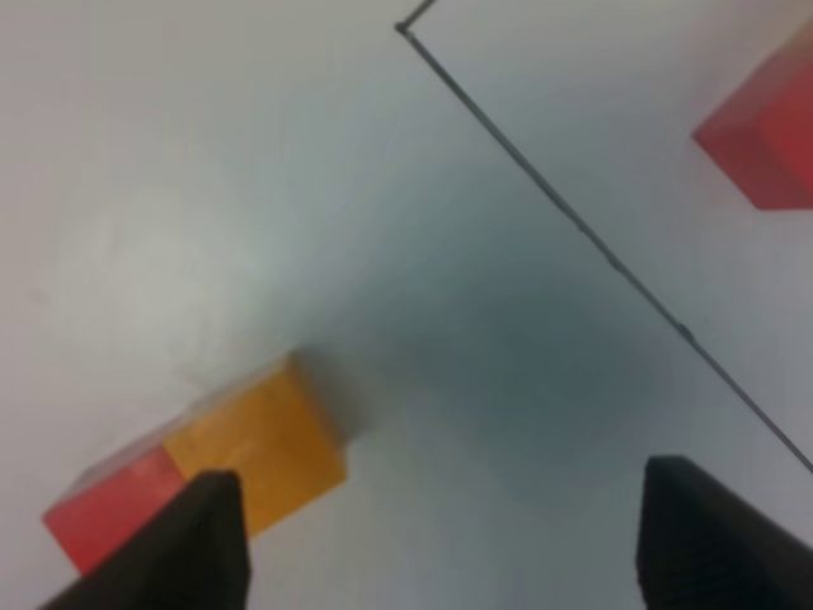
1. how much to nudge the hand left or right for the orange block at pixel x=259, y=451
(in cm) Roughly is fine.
Left by 4 cm.
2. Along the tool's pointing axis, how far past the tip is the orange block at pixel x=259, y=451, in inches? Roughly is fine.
~4 in.
